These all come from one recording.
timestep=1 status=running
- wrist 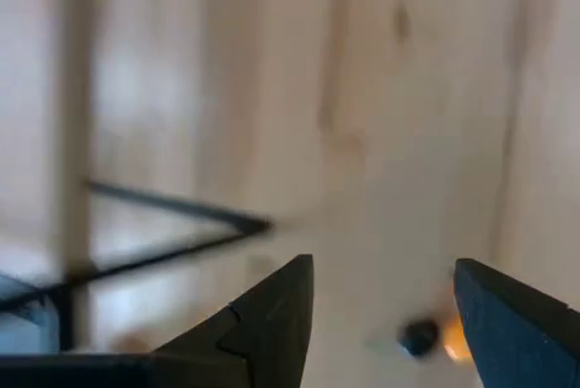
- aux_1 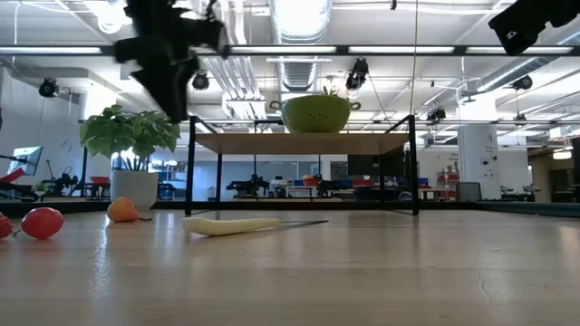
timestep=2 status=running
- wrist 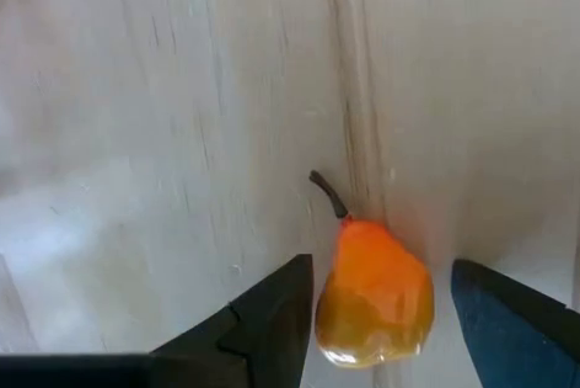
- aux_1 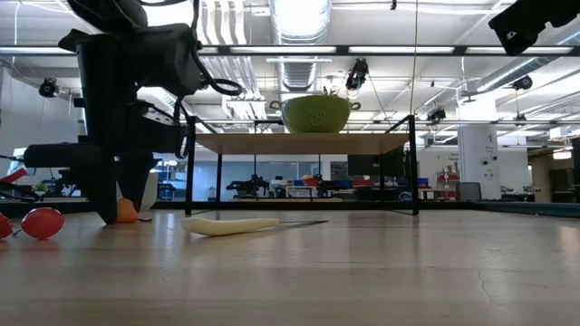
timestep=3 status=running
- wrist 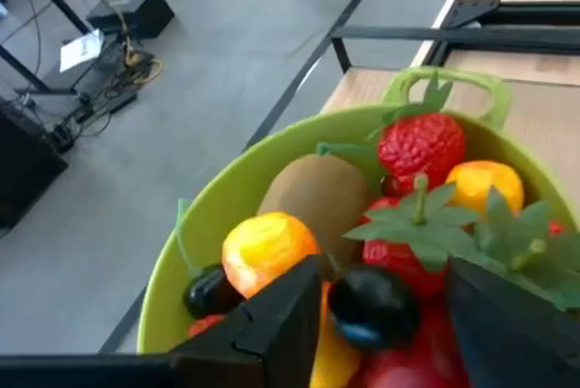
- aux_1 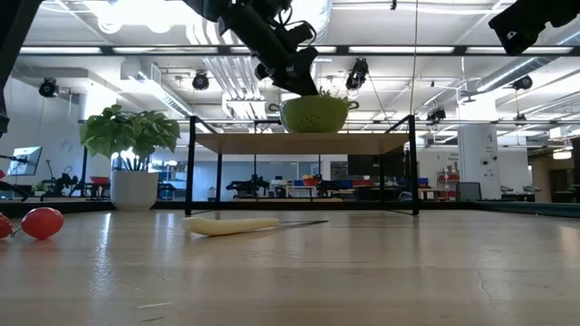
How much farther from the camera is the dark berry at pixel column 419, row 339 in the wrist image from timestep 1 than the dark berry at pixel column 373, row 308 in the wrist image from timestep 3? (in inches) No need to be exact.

5 inches

